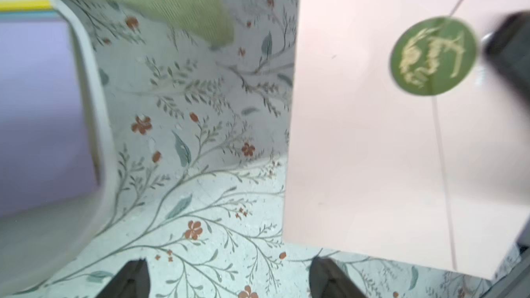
The round green-gold seal seen at 434,52 lies to the gripper's right.
Measured along the approach axis, the fingertips are short of the round green-gold seal seen at 434,52 by 0.033 m.
The TCP, moving up or down in the tool frame to center on the round green-gold seal seen at 434,52, needs to go 0.066 m up.
